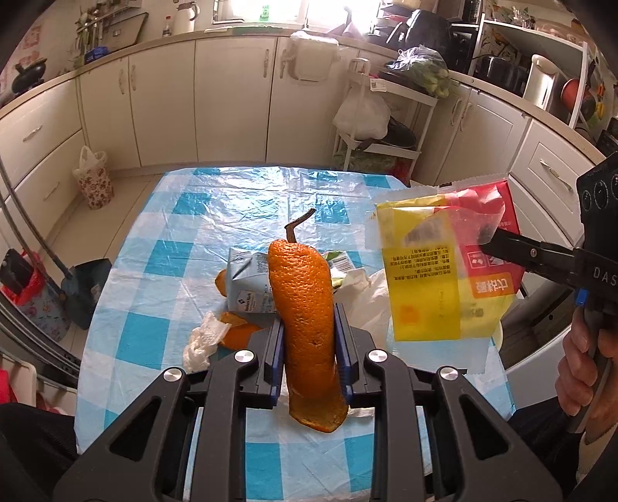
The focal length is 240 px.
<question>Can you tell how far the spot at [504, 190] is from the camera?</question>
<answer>Around 4.5 in</answer>
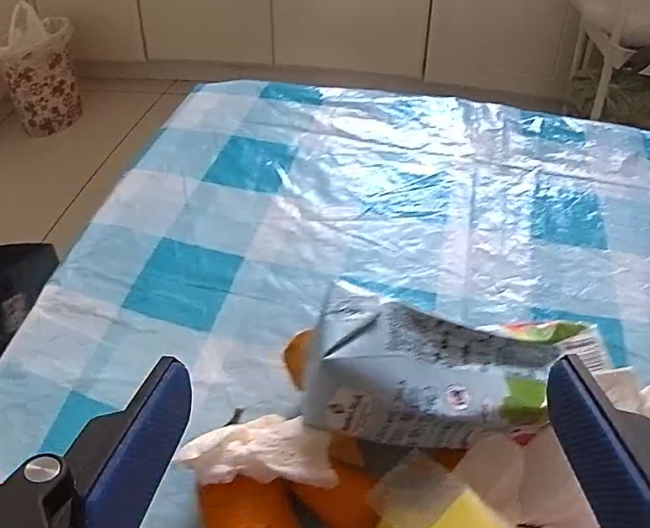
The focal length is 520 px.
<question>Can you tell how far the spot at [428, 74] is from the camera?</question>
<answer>Around 45.0 in</answer>
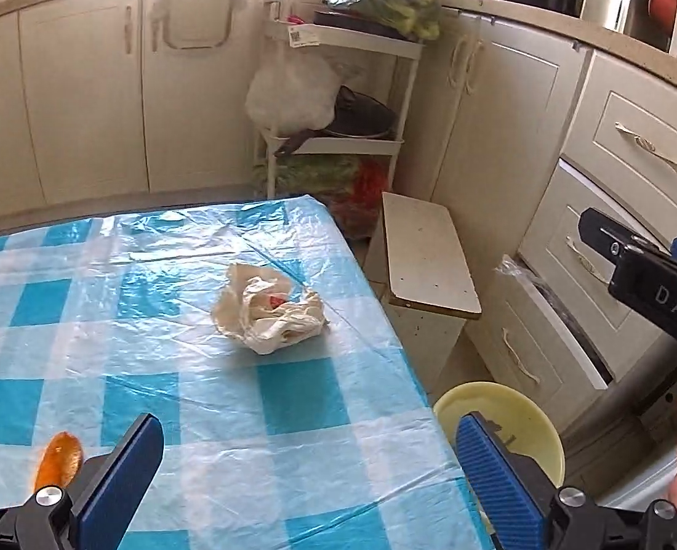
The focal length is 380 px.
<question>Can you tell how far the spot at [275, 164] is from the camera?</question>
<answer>Around 35.5 in</answer>
